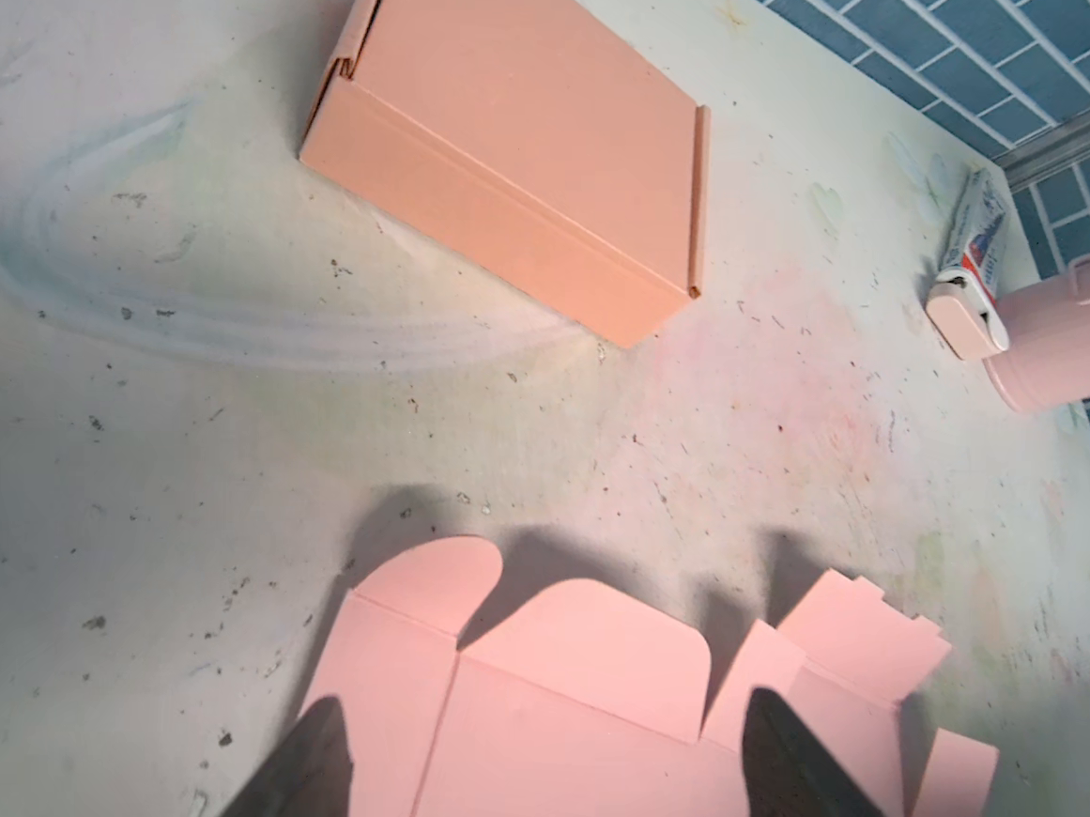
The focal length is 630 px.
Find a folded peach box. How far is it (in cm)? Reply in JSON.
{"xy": [511, 131], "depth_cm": 22.2}
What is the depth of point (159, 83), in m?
0.201
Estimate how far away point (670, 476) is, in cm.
27.5
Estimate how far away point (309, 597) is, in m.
0.181
